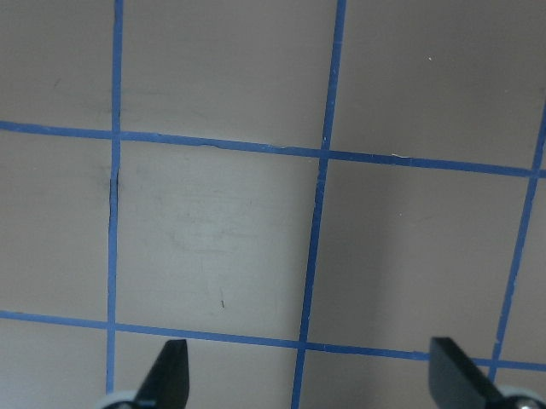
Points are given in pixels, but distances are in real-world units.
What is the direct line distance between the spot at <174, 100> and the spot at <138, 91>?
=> 4.1 centimeters
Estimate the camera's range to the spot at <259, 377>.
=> 50.3 centimeters
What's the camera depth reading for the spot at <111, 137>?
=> 45.5 centimeters
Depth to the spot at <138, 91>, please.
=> 44.5 centimeters
